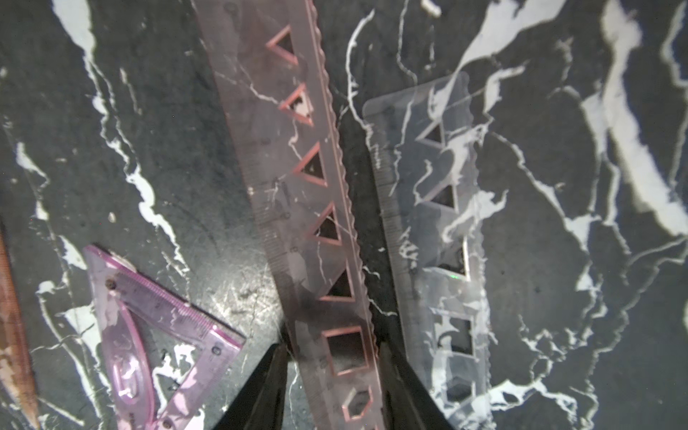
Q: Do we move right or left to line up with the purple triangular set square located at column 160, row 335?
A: left
